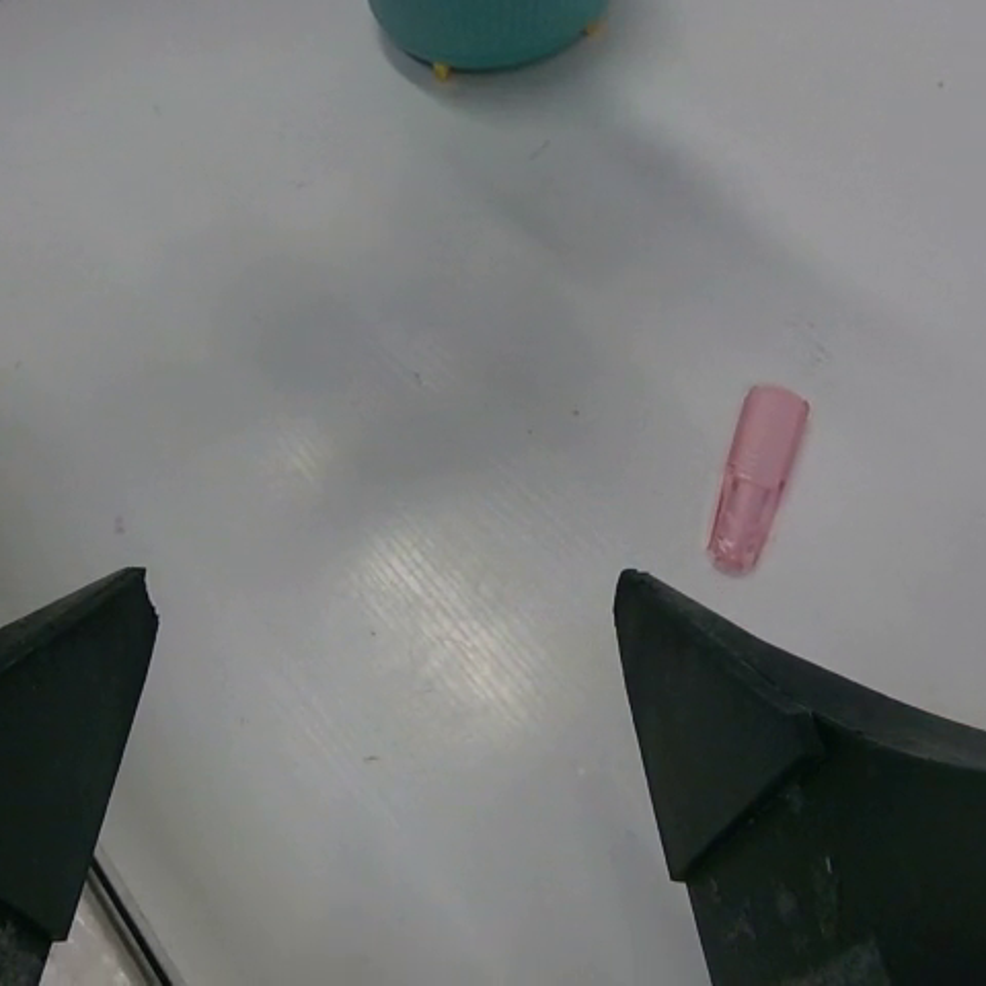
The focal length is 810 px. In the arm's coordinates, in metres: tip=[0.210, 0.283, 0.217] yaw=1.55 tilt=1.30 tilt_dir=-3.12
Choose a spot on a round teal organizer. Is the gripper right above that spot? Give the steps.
Round teal organizer: at (473, 35)
Spot straight below the gripper: (473, 732)
Error right in the picture ≈ 0.014 m
Error up in the picture ≈ 0.345 m
Picture right, in the arm's axes = (cos(yaw), sin(yaw)) = (cos(1.55), sin(1.55)) = (0.021, 1.000)
Picture up, in the arm's axes = (-sin(yaw), cos(yaw)) = (-1.000, 0.021)
Move = error right × picture right + error up × picture up = 0.014 × (0.021, 1.000) + 0.345 × (-1.000, 0.021) = (-0.345, 0.021) m
New position = tip + move = (0.210, 0.283) + (-0.345, 0.021) = (-0.135, 0.304) m
Distance to move = √((-0.345)² + 0.021²) = 0.346 m
Lined up (within 0.02 m)? 0.346 ≥ 0.02, so no
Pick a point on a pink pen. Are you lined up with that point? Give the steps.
Pink pen: at (775, 415)
Spot straight below the gripper: (473, 732)
Error right in the picture ≈ 0.136 m
Error up in the picture ≈ 0.130 m
Picture right, in the arm's axes = (cos(yaw), sin(yaw)) = (cos(1.55), sin(1.55)) = (0.021, 1.000)
Picture up, in the arm's axes = (-sin(yaw), cos(yaw)) = (-1.000, 0.021)
Move = error right × picture right + error up × picture up = 0.136 × (0.021, 1.000) + 0.130 × (-1.000, 0.021) = (-0.127, 0.139) m
New position = tip + move = (0.210, 0.283) + (-0.127, 0.139) = (0.083, 0.422) m
Distance to move = √((-0.127)² + 0.139²) = 0.188 m
Lined up (within 0.02 m)? 0.188 ≥ 0.02, so no
